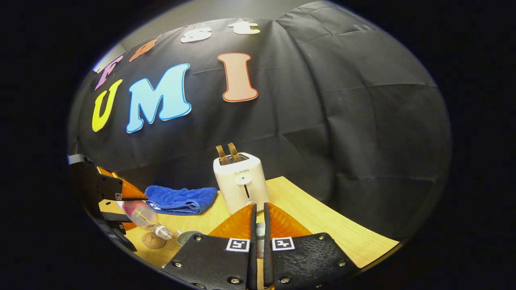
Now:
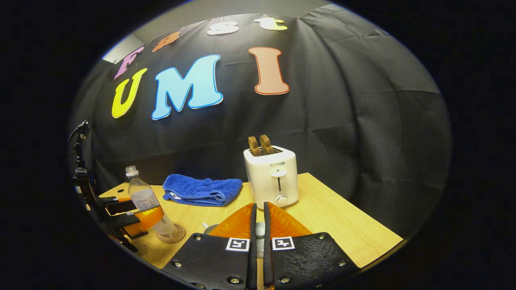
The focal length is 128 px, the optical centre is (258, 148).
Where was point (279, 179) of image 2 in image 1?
[246, 187]
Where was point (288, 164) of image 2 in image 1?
[254, 171]
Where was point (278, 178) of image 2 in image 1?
[244, 185]
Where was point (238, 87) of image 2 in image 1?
[206, 95]
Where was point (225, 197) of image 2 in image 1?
[200, 206]
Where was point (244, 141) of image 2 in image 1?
[214, 150]
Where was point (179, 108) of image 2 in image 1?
[150, 121]
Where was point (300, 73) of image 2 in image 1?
[269, 77]
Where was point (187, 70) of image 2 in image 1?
[158, 81]
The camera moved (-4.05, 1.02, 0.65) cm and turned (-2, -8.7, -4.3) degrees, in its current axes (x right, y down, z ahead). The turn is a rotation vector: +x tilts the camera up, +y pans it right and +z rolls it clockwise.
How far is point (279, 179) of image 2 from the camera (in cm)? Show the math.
Same point in image 1: (246, 187)
Lens distortion: too large to triangulate
Depth by eye ≈ 29.2 cm
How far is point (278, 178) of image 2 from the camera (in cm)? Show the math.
Same point in image 1: (244, 185)
Lens distortion: too large to triangulate
Depth by eye ≈ 29.1 cm
